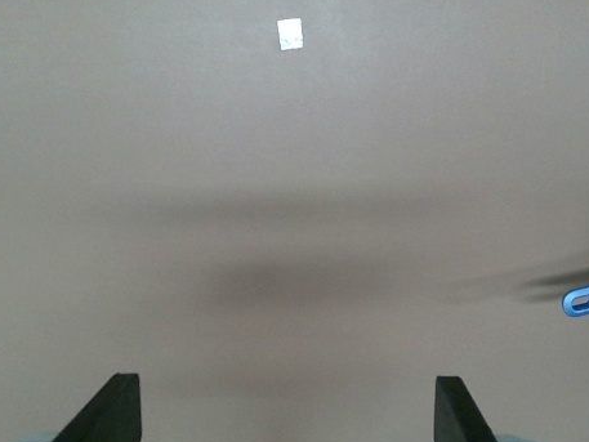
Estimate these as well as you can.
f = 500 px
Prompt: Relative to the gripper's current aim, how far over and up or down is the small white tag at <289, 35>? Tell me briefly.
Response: You'd go 24 mm left and 200 mm up.

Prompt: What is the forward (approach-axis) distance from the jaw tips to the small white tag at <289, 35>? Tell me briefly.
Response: The small white tag at <289, 35> is 385 mm ahead.

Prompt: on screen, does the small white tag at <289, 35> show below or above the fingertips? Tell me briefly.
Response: The small white tag at <289, 35> appears above the fingertips in the photo.

